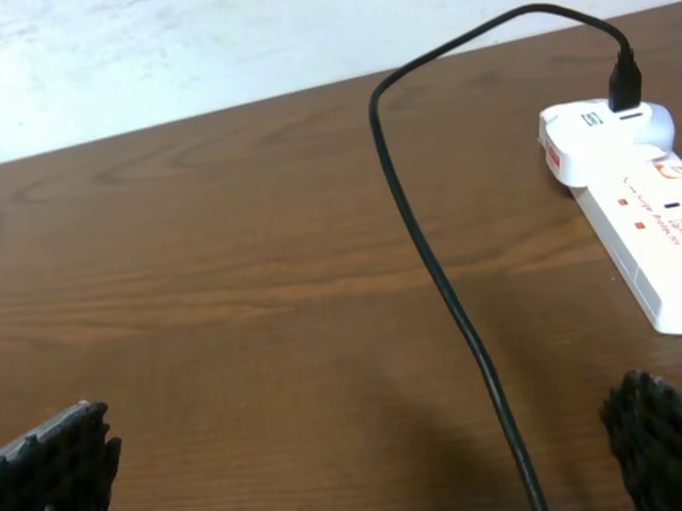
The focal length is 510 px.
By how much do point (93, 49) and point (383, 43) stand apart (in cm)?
32.8

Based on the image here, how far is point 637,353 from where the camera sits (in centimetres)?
25.2

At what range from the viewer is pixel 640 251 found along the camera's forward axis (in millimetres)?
269

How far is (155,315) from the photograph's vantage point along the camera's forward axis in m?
0.365

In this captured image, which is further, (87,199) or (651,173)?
(87,199)

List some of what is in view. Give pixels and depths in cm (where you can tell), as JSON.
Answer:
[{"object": "table", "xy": [204, 282], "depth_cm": 37.9}, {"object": "black charger cable", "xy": [453, 314]}]

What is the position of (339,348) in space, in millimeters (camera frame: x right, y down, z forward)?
(-1, 55, 302)

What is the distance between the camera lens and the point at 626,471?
0.088 m

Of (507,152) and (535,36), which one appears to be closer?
(507,152)

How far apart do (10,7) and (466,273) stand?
56.2cm

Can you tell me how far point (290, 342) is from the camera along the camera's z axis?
31.6cm

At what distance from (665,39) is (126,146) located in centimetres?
58.4

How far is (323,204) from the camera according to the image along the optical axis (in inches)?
16.34

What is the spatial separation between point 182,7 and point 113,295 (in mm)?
331

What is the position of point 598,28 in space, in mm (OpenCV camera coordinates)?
(271, -239, 529)

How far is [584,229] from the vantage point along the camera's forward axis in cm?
32.3

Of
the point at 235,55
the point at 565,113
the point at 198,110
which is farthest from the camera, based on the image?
the point at 198,110

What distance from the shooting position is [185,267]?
399mm
